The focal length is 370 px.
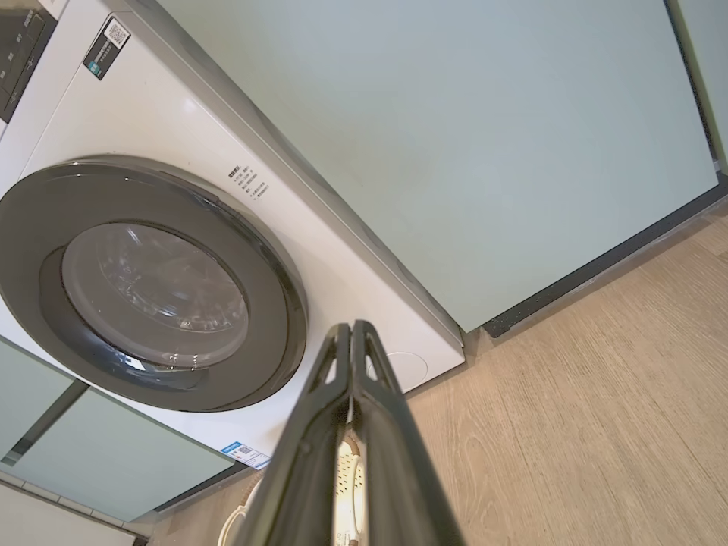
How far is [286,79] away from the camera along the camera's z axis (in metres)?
0.42

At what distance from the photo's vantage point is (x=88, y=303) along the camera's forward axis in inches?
23.74

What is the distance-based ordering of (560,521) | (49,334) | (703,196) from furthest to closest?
(49,334) → (703,196) → (560,521)

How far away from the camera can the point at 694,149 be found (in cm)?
48.9

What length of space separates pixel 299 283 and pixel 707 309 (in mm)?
567

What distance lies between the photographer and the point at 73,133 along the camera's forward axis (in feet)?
1.41

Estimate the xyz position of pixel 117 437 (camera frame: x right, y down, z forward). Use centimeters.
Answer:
(-57.0, 38.3, 81.6)

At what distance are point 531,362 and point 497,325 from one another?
0.08 metres

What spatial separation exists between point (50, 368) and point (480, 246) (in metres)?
0.82

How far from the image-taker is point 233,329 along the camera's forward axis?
2.082 feet

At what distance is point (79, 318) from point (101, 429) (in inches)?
13.90

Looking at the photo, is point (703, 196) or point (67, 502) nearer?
point (703, 196)

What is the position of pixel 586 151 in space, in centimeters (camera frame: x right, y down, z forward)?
(28.8, -15.8, 48.3)

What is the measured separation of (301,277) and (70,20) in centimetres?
40.8

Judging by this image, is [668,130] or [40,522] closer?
[668,130]

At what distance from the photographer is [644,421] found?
46.7 cm

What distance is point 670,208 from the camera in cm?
53.8

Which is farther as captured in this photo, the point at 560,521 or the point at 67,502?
the point at 67,502

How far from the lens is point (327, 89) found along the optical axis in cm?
42.5

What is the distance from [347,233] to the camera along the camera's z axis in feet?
1.74

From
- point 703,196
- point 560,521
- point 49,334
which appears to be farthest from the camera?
point 49,334

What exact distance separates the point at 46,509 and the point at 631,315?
59.89 inches

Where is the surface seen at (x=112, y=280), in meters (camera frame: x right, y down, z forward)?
(-0.415, 0.014, 0.586)
